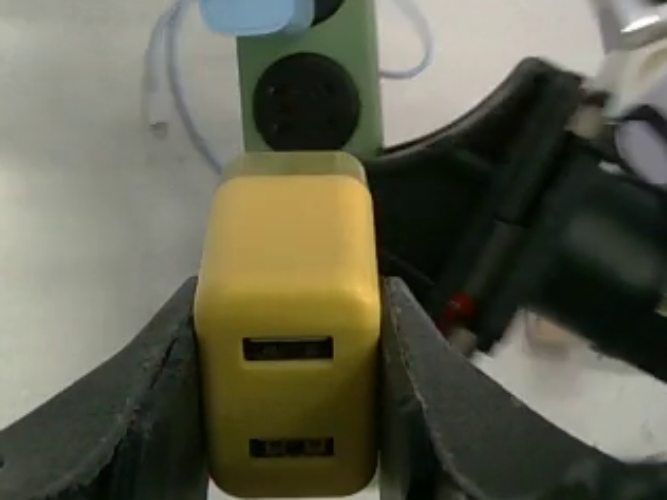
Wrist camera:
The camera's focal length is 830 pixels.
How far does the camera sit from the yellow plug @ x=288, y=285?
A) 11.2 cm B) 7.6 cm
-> A
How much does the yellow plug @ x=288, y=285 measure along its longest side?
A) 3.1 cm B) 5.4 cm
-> B
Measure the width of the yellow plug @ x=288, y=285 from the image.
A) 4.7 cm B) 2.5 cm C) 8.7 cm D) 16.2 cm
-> B
